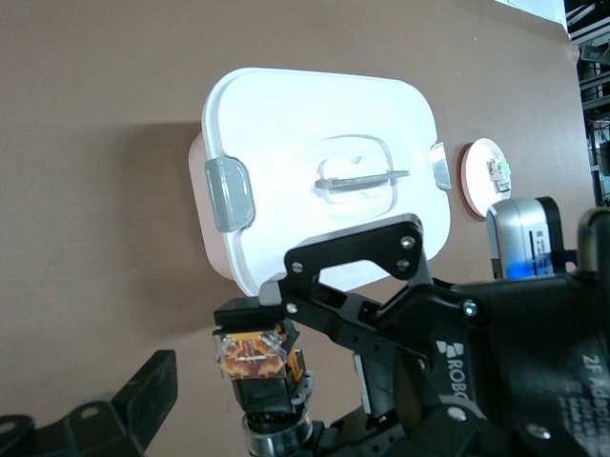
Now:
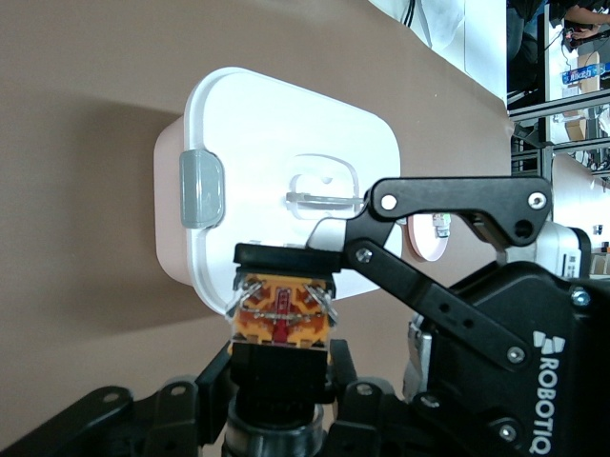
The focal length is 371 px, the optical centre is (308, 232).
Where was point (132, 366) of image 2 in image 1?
[204, 360]
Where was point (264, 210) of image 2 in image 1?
[294, 202]
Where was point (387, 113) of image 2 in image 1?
[420, 71]
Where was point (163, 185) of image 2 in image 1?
[200, 193]
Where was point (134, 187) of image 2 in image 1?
[178, 198]
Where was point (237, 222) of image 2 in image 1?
[270, 218]
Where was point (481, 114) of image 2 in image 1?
[535, 47]
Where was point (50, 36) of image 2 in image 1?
[81, 77]
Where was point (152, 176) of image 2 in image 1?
[192, 185]
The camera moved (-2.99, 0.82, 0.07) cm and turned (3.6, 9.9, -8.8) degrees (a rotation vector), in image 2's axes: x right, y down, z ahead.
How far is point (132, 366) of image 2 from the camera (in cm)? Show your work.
Match in image 1: (204, 360)
Lens distortion: small
Corrected for the turn = (204, 360) rotated by (-3.6, -9.9, 8.8) degrees = (105, 373)
Shift in x = 105 − 132 = -27 px
Pixels from centre = 105 − 308 = -203 px
Depth = (focal length × move right − pixels from centre × move ahead) ÷ shift = (371 × (-2.99) − (-203) × 0.07) ÷ (-27) = (-1109.29 − (-14.21)) ÷ (-27) = -1095.08 ÷ (-27) = 40.6 cm
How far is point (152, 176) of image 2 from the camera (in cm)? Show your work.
Match in image 1: (192, 185)
Lens distortion: small
Corrected for the turn = (192, 185) rotated by (-3.6, -9.9, 8.8) degrees = (126, 183)
Shift in x = 126 − 152 = -26 px
Pixels from centre = 126 − 308 = -182 px
Depth = (focal length × move right − pixels from centre × move ahead) ÷ shift = (371 × (-2.99) − (-182) × 0.07) ÷ (-26) = (-1109.29 − (-12.74)) ÷ (-26) = -1096.55 ÷ (-26) = 42.2 cm
